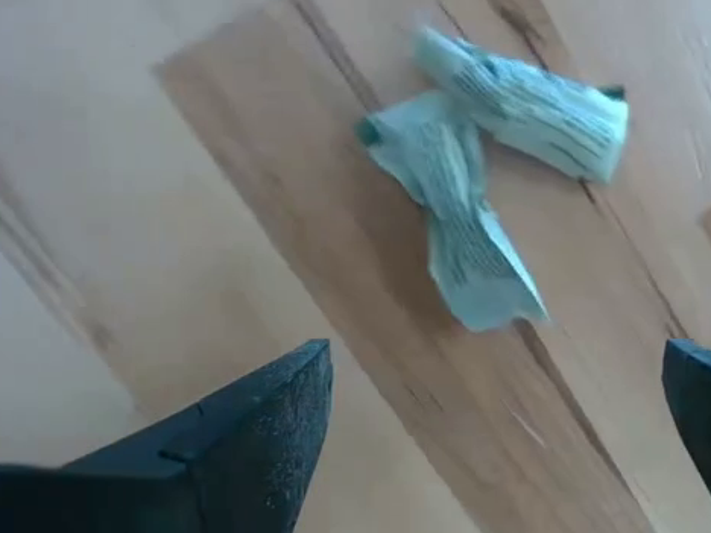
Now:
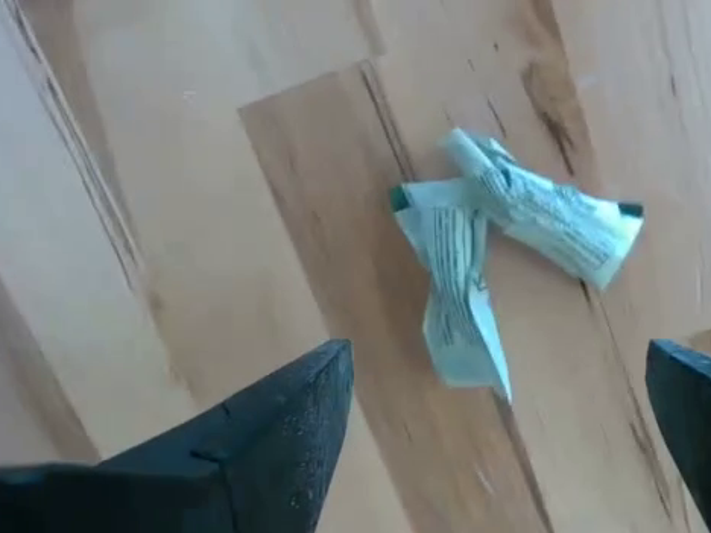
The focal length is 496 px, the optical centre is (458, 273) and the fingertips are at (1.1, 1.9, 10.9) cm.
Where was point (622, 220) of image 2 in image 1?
[611, 104]
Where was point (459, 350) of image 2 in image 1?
[475, 287]
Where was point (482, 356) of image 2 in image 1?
[505, 287]
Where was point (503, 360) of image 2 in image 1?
[532, 283]
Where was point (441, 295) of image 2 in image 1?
[444, 225]
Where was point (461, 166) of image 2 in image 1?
[433, 73]
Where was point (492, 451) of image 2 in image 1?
[536, 400]
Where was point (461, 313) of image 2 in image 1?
[472, 239]
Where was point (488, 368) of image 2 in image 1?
[514, 296]
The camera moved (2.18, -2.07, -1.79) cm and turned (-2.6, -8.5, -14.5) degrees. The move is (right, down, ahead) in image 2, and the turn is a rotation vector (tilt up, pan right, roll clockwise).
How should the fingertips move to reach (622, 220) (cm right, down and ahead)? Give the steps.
Same point in image 1: (611, 104)
Lens distortion: small
Corrected for the turn = (611, 104) rotated by (2.6, 8.5, 14.5) degrees = (743, 124)
Shift in x = 743 − 622 = 121 px
Pixels from centre = 743 − 458 = 285 px
Depth = (focal length × move right − pixels from centre × move ahead) ÷ shift = (496 × 2.18 − 285 × (-1.79)) ÷ 121 = (1081.28 − (-510.15)) ÷ 121 = 1591.43 ÷ 121 = 13.2 cm
Right of the camera = (x − centre x) × depth ÷ focal length = (622 − 458) × 13.2 ÷ 496 = 4.4 cm
Down from the camera = (y − centre y) × depth ÷ focal length = (220 − 273) × 13.2 ÷ 496 = -1.4 cm
From the fingertips = (right, down, depth) − fingertips = (4.4, -1.4, 13.2) − (1.1, 1.9, 10.9) = (3.3, -3.3, 2.3) cm
Is that point where the fingertips would close? no
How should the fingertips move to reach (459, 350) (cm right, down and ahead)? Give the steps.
Same point in image 1: (475, 287)
Lens distortion: small
Corrected for the turn = (475, 287) rotated by (2.6, 8.5, 14.5) degrees = (548, 278)
Shift in x = 548 − 459 = 89 px
Pixels from centre = 548 − 458 = 90 px
Depth = (focal length × move right − pixels from centre × move ahead) ÷ shift = (496 × 2.18 − 90 × (-1.79)) ÷ 89 = (1081.28 − (-161.1)) ÷ 89 = 1242.38 ÷ 89 = 14.0 cm
Right of the camera = (x − centre x) × depth ÷ focal length = (459 − 458) × 14.0 ÷ 496 = 0.0 cm
Down from the camera = (y − centre y) × depth ÷ focal length = (350 − 273) × 14.0 ÷ 496 = 2.2 cm
From the fingertips = (right, down, depth) − fingertips = (0.0, 2.2, 14.0) − (1.1, 1.9, 10.9) = (-1.1, 0.3, 3.1) cm
Is that point where the fingertips would close? no
